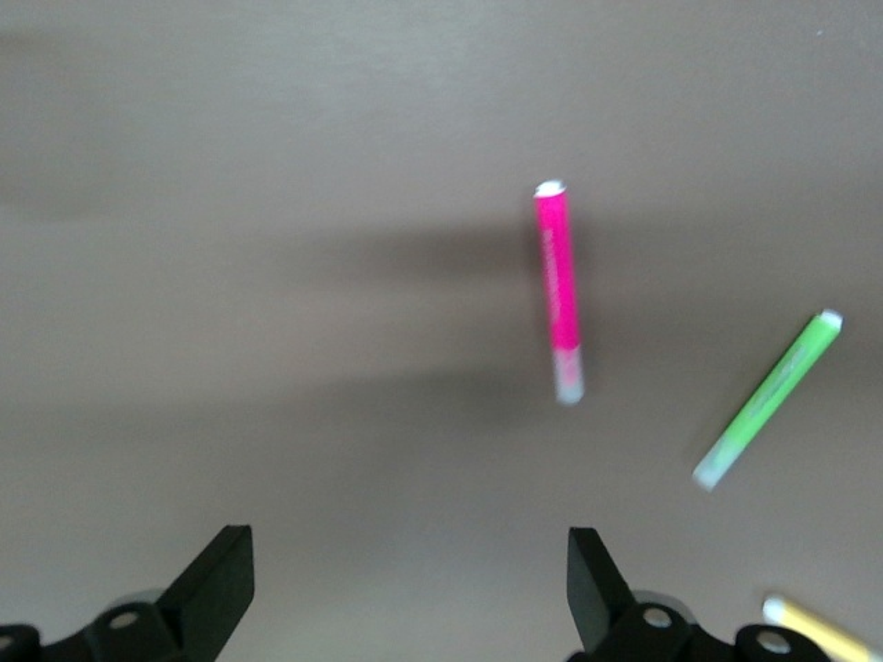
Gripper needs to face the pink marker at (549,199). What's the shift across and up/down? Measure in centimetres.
6.7 cm right; 12.6 cm up.

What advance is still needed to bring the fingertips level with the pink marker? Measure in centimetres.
Approximately 13.9 cm.

